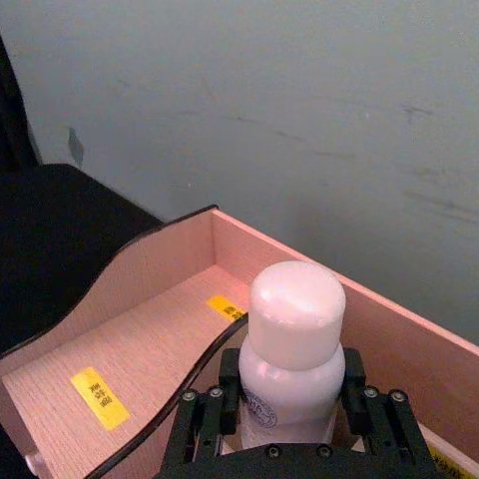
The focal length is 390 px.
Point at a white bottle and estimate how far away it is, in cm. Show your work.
Position in the image: (290, 358)
Edges: (241, 354), (342, 356)
Apparent size = √((342 - 241)² + (356 - 354)²) = 101 px
True size ≈ 3.8 cm
Depth = focal length · true size / apparent size = 390 · 3.8 / 101 = 14.7 cm
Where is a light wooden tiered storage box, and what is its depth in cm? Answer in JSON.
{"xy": [145, 323], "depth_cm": 28.4}
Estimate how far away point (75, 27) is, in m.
0.535
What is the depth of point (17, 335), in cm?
38.2
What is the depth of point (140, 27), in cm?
43.6
